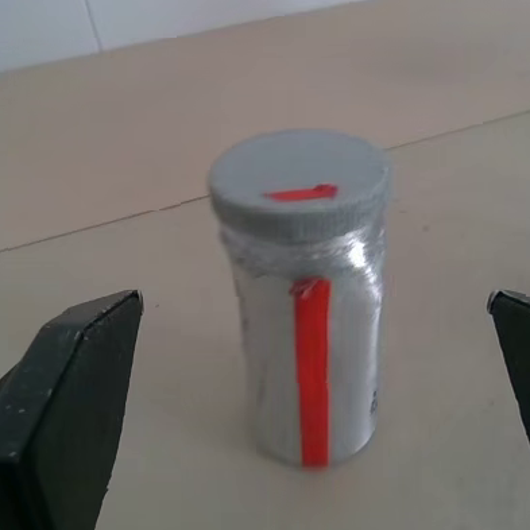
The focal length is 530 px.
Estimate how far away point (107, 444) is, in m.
0.08
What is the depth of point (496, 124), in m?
0.40
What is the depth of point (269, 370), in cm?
17.6
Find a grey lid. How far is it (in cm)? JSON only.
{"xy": [291, 161], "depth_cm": 15.4}
